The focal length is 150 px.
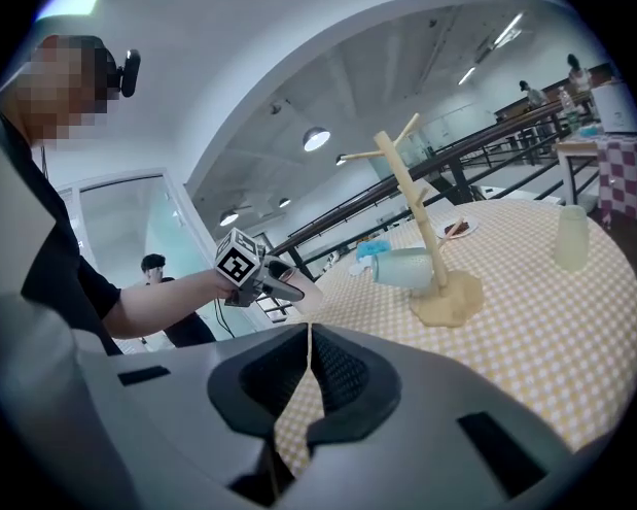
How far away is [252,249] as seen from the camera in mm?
287

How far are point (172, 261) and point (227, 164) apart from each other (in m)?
2.920

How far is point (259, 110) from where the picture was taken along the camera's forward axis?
7.464 feet

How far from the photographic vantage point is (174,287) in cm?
23.7

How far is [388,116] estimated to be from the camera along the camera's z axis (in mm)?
3976

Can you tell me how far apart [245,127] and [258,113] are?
1.315 ft

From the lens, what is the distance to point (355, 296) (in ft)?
1.612

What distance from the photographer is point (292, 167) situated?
525.1 centimetres

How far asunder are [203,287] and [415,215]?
41.8cm

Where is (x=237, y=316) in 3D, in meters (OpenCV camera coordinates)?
(-0.886, 0.687, 1.523)

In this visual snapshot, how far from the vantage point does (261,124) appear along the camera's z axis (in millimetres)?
2659

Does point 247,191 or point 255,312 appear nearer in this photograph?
point 255,312

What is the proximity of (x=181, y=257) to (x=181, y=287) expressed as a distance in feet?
5.726

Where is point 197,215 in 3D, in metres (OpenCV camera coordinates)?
(-1.257, -0.399, 1.322)

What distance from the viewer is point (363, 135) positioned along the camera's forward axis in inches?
178.81

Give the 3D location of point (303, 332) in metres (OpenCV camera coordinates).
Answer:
(-0.010, 0.053, 0.100)

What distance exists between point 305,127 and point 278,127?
2.897ft

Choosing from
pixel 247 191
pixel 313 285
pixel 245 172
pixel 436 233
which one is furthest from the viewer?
pixel 247 191

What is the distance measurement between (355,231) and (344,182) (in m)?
2.008

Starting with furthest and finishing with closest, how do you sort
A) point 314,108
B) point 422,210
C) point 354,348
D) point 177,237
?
point 314,108 → point 177,237 → point 422,210 → point 354,348

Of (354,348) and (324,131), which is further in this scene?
(324,131)

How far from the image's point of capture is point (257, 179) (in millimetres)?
4554

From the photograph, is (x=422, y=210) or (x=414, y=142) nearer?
(x=422, y=210)
